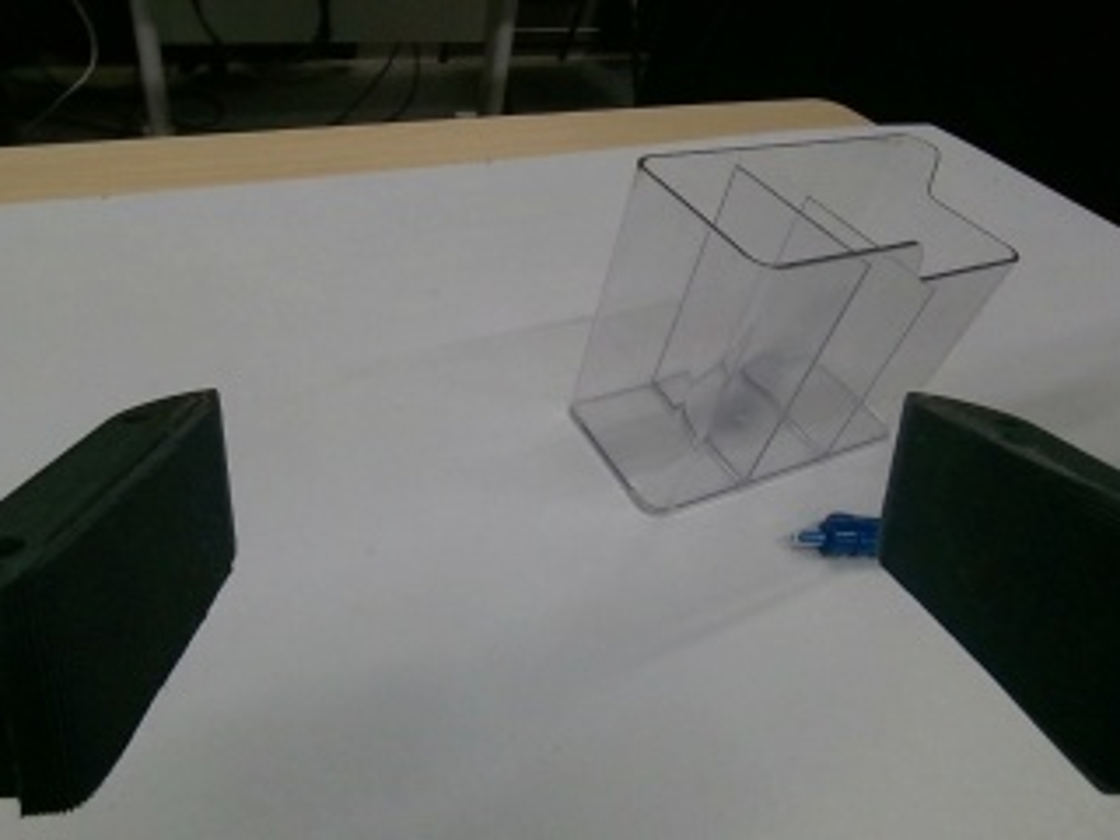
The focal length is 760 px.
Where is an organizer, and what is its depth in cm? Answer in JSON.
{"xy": [803, 281], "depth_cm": 19.9}
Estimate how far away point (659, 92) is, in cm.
147.8
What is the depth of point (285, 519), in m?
0.24
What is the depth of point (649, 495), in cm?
25.6
